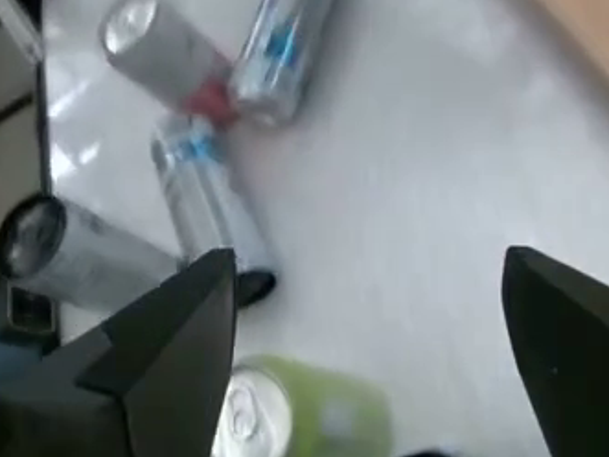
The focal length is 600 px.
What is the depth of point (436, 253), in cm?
40.6
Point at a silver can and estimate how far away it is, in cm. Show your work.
Position in the image: (70, 258)
Opposite edges: (71, 301), (99, 217)
Span in pixels = √((99 - 71)² + (301 - 217)²) = 89 px
Real span ≈ 5.4 cm
Depth = focal length · real span / span in pixels = 600 · 5.4 / 89 = 36.4 cm
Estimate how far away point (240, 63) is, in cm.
47.8
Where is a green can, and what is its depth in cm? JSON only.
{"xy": [304, 432], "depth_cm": 27.8}
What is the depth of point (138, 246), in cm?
40.3
